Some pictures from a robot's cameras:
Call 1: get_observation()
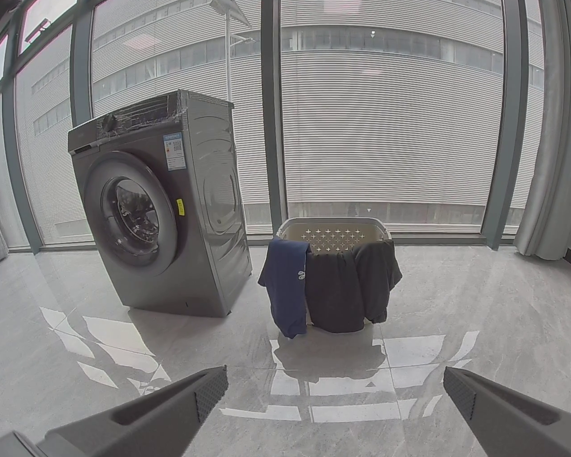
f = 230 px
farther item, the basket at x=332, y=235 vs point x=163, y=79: point x=163, y=79
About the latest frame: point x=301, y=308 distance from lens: 0.72 meters
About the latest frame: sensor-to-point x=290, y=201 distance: 1.52 meters
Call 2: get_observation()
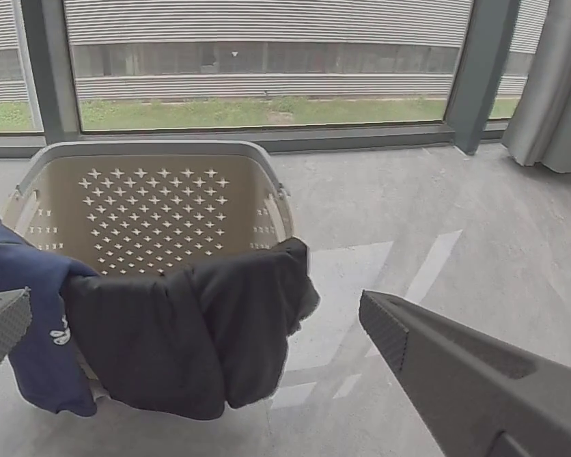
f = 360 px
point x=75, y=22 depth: 0.78 meters
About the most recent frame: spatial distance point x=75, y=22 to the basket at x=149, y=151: 0.64 meters
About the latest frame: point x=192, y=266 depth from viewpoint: 0.40 meters
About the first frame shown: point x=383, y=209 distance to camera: 1.44 meters
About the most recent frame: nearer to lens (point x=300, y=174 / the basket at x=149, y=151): the basket at x=149, y=151
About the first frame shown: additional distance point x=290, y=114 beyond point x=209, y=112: 0.53 meters
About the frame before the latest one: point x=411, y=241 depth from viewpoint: 1.39 meters
